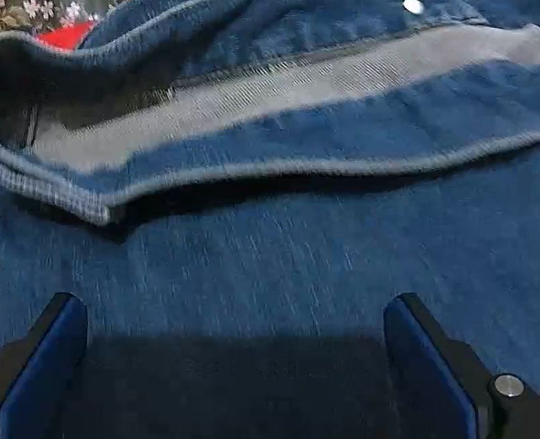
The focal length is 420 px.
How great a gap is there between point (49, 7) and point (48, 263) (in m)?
0.279

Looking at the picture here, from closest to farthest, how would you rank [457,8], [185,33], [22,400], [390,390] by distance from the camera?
1. [22,400]
2. [390,390]
3. [185,33]
4. [457,8]

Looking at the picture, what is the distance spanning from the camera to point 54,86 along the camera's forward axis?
140mm

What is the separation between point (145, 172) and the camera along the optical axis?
13.0 centimetres

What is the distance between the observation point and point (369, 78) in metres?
0.154

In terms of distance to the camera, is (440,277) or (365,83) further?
(365,83)

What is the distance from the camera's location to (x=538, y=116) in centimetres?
14.6

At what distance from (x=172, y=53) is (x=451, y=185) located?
4.59 inches

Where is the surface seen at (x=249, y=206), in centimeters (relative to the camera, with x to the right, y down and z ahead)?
(-0.6, -0.4, 13.2)

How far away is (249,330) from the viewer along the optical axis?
0.374 ft

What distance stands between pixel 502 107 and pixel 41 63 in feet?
0.593

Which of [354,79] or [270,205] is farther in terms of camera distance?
[354,79]

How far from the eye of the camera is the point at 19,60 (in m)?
0.125

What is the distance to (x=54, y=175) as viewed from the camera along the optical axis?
0.120 metres

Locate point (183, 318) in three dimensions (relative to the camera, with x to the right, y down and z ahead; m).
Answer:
(-0.024, 0.028, 0.115)

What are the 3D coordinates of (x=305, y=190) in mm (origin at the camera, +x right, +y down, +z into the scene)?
(11, -9, 135)

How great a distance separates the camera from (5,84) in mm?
129

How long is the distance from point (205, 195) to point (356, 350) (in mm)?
67

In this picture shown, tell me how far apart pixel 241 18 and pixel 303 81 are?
38 mm

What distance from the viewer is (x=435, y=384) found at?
81 mm

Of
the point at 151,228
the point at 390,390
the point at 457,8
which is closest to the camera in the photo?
the point at 390,390

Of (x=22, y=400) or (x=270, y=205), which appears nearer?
(x=22, y=400)

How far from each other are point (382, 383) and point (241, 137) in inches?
3.59
